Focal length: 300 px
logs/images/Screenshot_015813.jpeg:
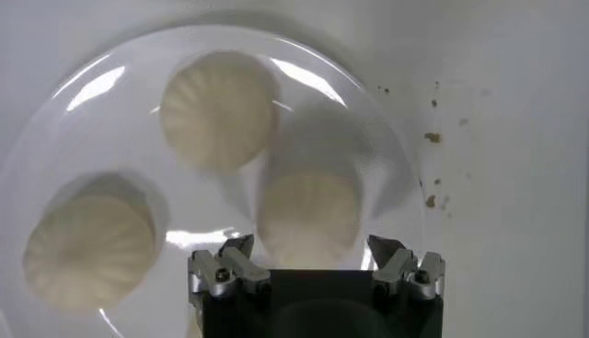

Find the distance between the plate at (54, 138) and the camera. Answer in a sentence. The camera sees the plate at (54, 138) at a depth of 21.7 cm.
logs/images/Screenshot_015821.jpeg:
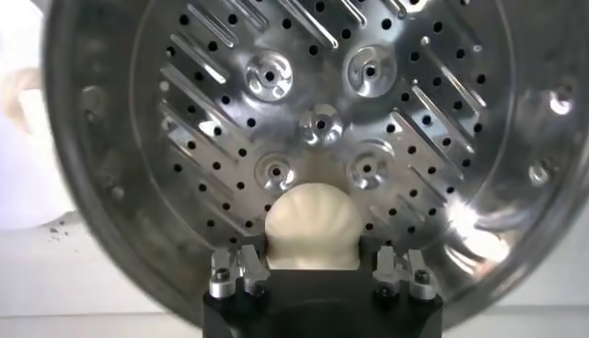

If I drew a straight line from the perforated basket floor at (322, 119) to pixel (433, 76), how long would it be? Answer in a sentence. The segment joining the perforated basket floor at (322, 119) and pixel (433, 76) has a length of 8.4 cm.
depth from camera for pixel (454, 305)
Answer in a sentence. The camera sees pixel (454, 305) at a depth of 22.8 cm.
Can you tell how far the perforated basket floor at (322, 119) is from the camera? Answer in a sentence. The perforated basket floor at (322, 119) has a depth from the camera of 22.5 cm.
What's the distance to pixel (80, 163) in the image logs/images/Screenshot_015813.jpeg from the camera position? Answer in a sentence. From where the picture was taken, pixel (80, 163) in the image logs/images/Screenshot_015813.jpeg is about 22.7 cm away.
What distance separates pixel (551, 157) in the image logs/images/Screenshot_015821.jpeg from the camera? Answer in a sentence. Measured from the camera, pixel (551, 157) in the image logs/images/Screenshot_015821.jpeg is 18.4 cm away.
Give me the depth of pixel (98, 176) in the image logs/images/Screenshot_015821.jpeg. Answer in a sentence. Relative to the camera, pixel (98, 176) in the image logs/images/Screenshot_015821.jpeg sits at a depth of 18.1 cm.
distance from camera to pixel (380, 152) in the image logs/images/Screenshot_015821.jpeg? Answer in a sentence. The z-distance from the camera to pixel (380, 152) in the image logs/images/Screenshot_015821.jpeg is 23.1 cm.
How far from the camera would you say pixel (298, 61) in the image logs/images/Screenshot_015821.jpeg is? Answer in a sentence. Pixel (298, 61) in the image logs/images/Screenshot_015821.jpeg lies at roughly 21.2 cm from the camera.
